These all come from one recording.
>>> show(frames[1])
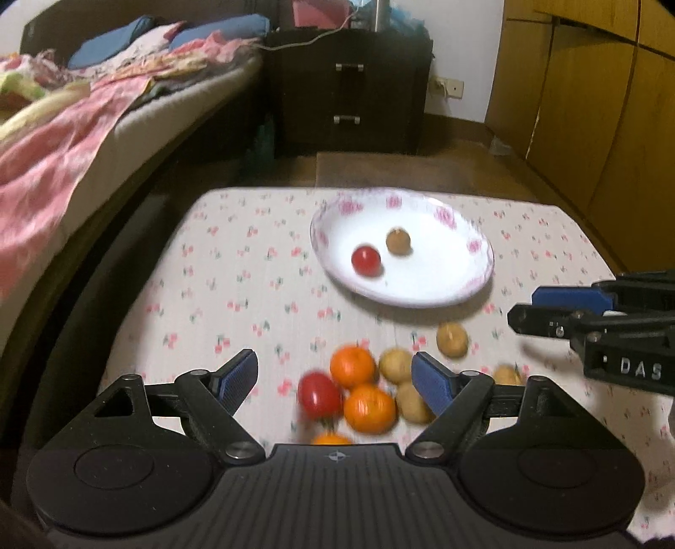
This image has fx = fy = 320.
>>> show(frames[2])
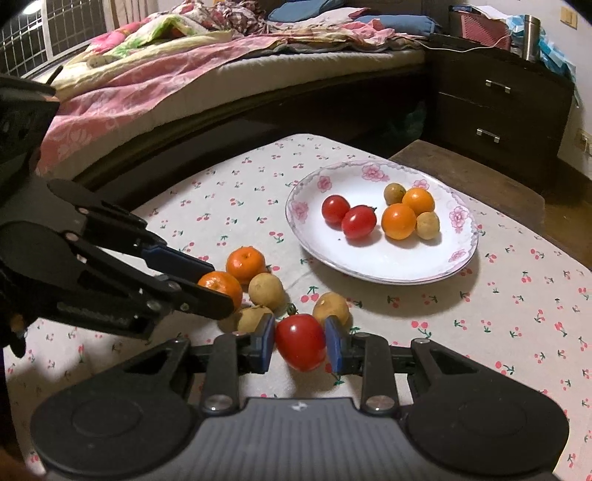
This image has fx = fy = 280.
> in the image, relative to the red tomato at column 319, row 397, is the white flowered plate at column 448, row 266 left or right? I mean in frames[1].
Right.
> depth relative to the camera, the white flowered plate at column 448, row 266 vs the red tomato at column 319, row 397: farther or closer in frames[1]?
Farther.
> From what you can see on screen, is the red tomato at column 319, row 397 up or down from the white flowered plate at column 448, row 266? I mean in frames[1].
Down.
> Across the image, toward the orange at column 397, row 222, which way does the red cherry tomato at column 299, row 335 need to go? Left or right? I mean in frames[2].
Right.
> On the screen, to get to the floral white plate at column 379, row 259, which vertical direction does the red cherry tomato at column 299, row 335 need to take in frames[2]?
Up.
